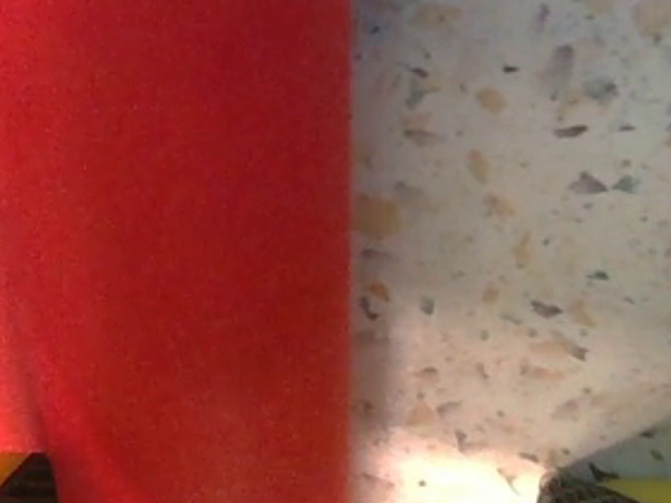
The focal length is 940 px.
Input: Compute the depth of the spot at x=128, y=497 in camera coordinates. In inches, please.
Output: 3.6 inches.
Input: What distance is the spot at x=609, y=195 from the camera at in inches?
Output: 3.0 inches.
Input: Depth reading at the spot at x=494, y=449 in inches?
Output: 3.5 inches.
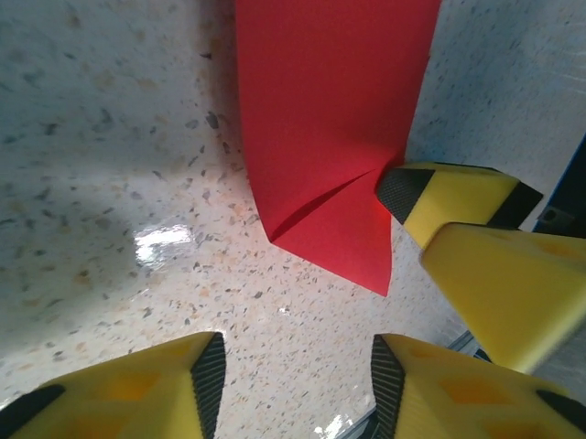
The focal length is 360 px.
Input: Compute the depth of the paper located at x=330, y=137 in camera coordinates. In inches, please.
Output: 4.9 inches.
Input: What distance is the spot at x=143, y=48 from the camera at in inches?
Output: 3.0 inches.
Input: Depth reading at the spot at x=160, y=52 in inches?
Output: 3.1 inches.
